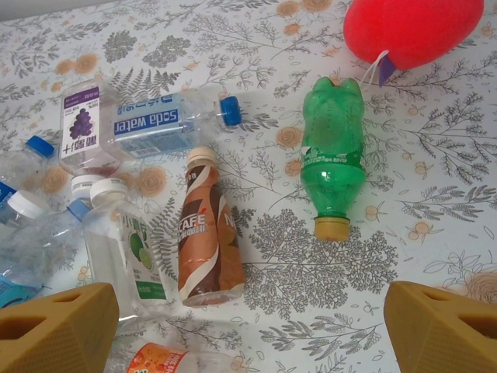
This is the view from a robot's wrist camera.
Along the gripper's forward direction, how far do the fingertips have left to the green bottle near [332, 151], in inches? No need to be exact.
7
How far to the left or right of where the gripper is pointing is the green bottle near [332, 151], in inches? No need to be exact. Use signs: + is right.
3
